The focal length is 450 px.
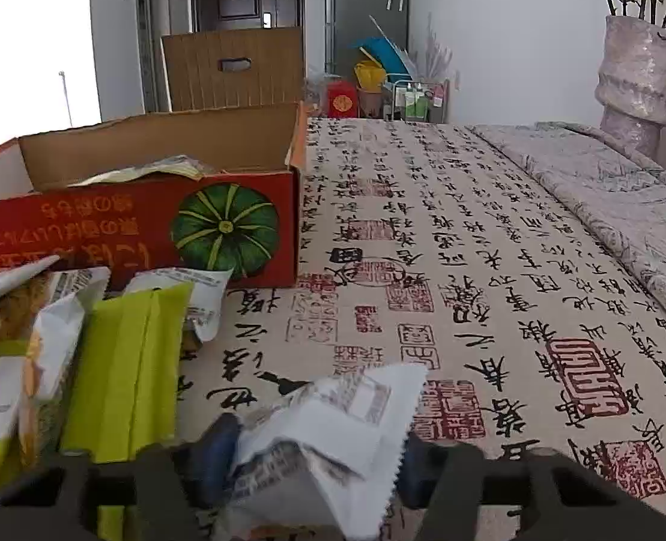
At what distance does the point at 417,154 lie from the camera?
0.522 meters

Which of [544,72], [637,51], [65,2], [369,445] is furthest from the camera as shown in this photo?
[65,2]

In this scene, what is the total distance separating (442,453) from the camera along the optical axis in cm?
9.1

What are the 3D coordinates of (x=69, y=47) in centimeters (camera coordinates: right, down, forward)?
(-162.2, -147.6, 222.2)

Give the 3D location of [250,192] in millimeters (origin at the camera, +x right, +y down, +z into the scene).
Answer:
(-42, -40, 222)

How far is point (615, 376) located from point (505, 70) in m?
1.378

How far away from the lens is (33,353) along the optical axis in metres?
0.124

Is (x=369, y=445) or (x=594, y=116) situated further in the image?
(x=594, y=116)

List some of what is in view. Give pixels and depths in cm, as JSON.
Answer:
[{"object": "lime-green packet", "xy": [123, 372], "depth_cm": 14.5}]

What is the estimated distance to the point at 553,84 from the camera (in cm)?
99.0

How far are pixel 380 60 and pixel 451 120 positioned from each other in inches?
33.70

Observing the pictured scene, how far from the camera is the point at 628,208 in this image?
40.1 cm

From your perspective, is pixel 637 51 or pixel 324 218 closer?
pixel 324 218

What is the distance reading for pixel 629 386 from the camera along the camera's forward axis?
18.8cm

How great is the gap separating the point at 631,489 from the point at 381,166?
0.396m

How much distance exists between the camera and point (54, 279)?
204 mm

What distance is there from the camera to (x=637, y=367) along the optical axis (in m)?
0.200

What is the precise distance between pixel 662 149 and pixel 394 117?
5.220 feet
